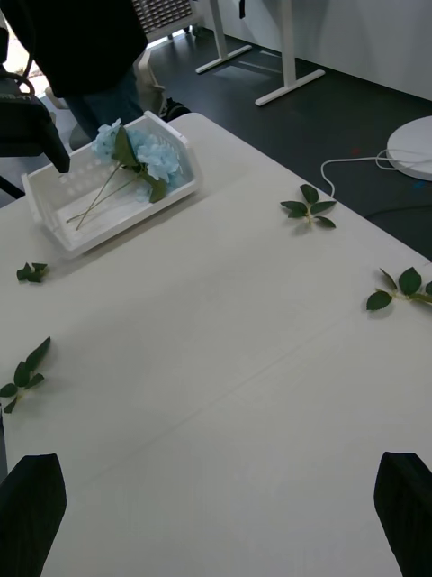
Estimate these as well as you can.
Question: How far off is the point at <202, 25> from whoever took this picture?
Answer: About 3.75 m.

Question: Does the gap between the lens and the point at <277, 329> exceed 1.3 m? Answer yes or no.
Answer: No.

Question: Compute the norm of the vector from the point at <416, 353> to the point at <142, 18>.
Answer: About 4.32 m.

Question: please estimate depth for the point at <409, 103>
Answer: About 2.12 m.

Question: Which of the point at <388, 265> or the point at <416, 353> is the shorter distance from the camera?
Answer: The point at <416, 353>.

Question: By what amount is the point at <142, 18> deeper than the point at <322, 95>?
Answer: About 1.14 m.

